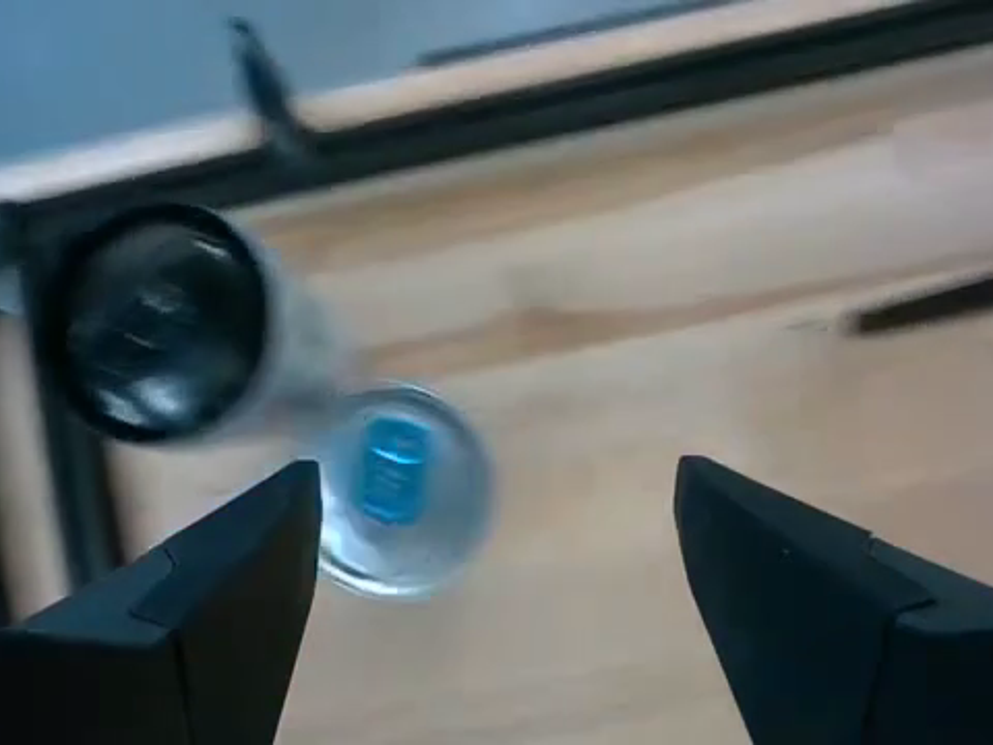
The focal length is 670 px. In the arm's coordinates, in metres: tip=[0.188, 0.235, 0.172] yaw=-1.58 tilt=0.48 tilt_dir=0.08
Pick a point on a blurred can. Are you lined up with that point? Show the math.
Blurred can: at (396, 487)
Spot straight below the gripper: (480, 478)
Offset right in the picture ~ -0.023 m
Offset up in the picture ~ 0.000 m
Picture right, in the arm's axes = (cos(yaw), sin(yaw)) = (cos(-1.58), sin(-1.58)) = (-0.009, -1.000)
Picture up, in the arm's axes = (-sin(yaw), cos(yaw)) = (1.000, -0.009)
Move = offset right * picture right + offset up * picture up = -0.023 * (-0.009, -1.000) + 0.000 * (1.000, -0.009) = (0.000, 0.023) m
New position = tip + move = (0.188, 0.235) + (0.000, 0.023) = (0.188, 0.258) m
Length of the move = sqrt(0.000**2 + 0.023**2) = 0.023 m
Lined up (within 0.02 m)? 0.023 >= 0.02, so no
